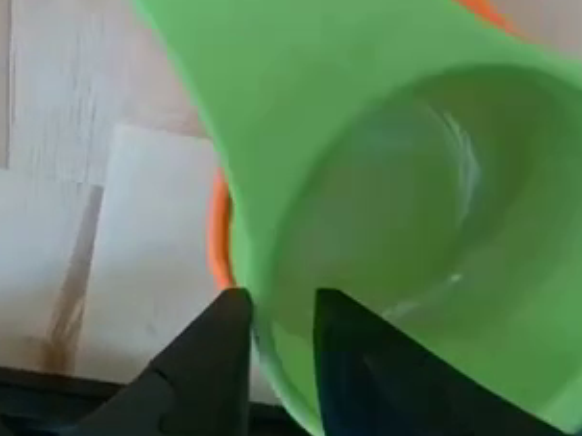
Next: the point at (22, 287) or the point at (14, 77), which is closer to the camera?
The point at (14, 77)
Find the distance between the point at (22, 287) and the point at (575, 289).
Around 16cm
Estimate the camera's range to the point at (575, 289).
Around 14cm
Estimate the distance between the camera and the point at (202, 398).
Around 7cm
